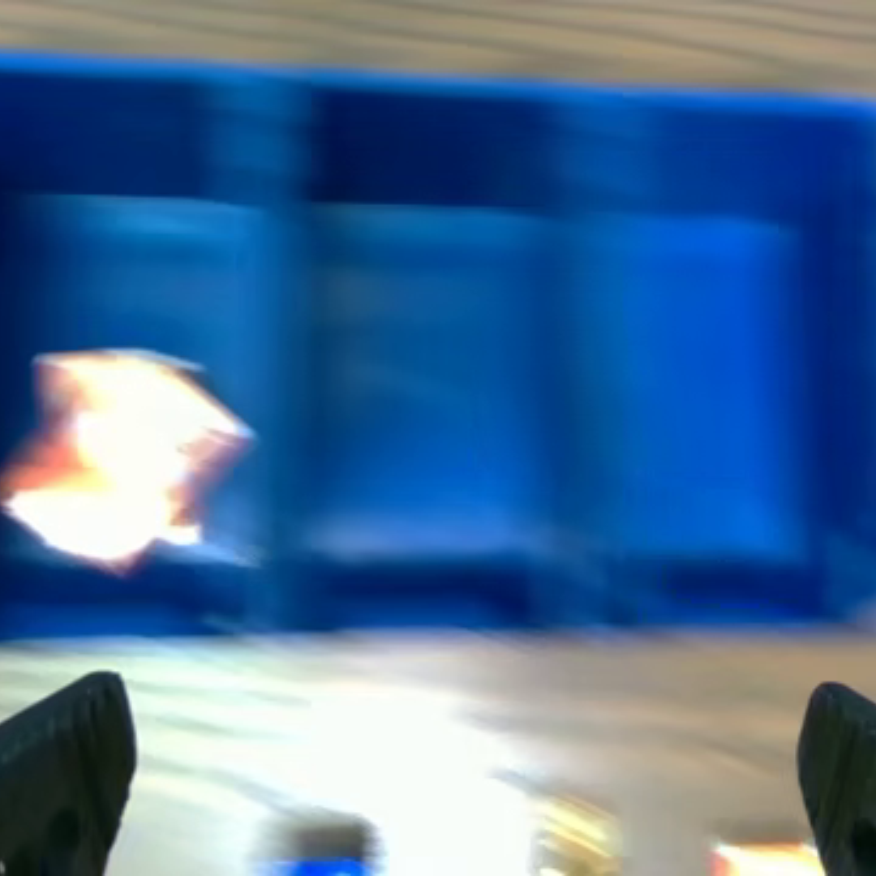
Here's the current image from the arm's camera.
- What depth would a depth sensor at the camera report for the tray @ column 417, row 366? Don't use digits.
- Two hundred ninety-four millimetres.
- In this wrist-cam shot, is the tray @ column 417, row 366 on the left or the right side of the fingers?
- Left.
